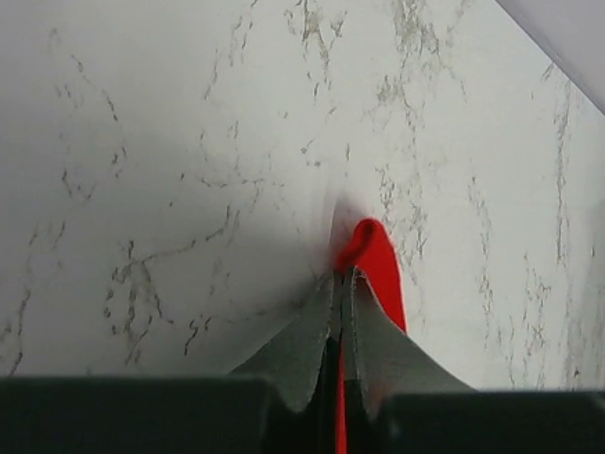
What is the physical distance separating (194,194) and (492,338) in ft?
0.590

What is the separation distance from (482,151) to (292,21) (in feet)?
0.377

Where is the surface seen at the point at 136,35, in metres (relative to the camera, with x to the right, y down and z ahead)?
(-0.031, -0.036, 0.103)

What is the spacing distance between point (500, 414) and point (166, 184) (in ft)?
0.301

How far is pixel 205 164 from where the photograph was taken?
0.389 feet

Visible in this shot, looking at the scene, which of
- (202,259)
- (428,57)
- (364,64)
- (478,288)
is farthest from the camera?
(478,288)

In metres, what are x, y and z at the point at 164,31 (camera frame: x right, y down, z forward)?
(-0.027, -0.038, 0.107)

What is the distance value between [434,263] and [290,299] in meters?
0.075

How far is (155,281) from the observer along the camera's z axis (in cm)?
11.4

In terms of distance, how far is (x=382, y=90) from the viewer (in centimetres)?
16.1

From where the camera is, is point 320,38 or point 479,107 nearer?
point 320,38

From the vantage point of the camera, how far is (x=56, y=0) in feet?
0.303

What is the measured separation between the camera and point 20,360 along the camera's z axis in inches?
3.79

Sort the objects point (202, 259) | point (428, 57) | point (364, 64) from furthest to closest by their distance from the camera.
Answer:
1. point (428, 57)
2. point (364, 64)
3. point (202, 259)

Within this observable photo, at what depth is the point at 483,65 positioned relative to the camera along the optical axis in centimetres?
20.7

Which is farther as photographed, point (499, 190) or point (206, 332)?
point (499, 190)

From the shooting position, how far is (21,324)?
96mm

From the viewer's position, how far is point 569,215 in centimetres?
31.1

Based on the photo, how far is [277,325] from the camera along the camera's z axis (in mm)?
141

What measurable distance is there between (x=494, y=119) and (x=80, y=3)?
17.3 centimetres

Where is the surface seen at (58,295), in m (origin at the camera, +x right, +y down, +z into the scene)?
(-0.043, 0.012, 0.100)

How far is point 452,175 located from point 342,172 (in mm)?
64

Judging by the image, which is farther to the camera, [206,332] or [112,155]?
[206,332]
